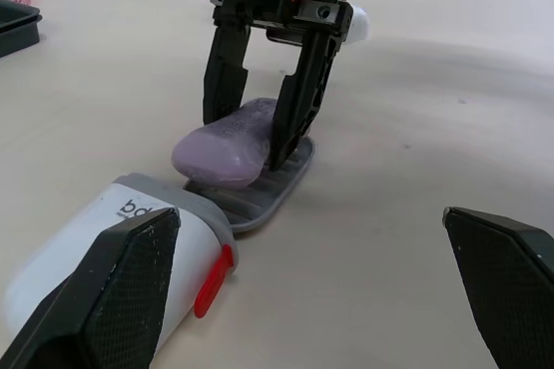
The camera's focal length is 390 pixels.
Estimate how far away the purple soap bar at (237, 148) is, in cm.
20.5
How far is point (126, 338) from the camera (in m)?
0.068
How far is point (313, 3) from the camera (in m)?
0.182
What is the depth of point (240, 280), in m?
0.196
